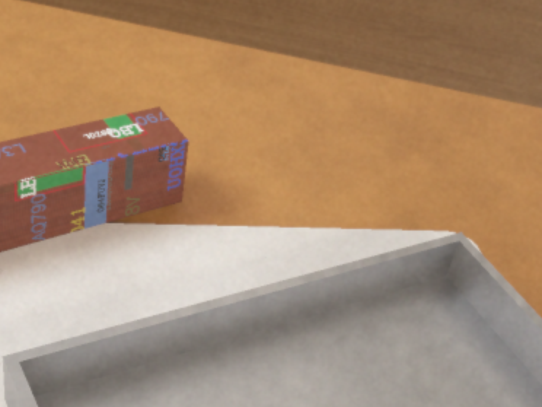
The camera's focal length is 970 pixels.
**Tell me: the spot at pixel (x=21, y=35) or the spot at pixel (x=305, y=260), which is nearer the camera?**
spot at pixel (x=305, y=260)

**Can you tell if the spot at pixel (x=206, y=378) is closer to the camera than the spot at pixel (x=235, y=15)?**
Yes

**Can you see whether the spot at pixel (x=490, y=289) or the spot at pixel (x=197, y=61) is farther from the camera?**
spot at pixel (x=197, y=61)

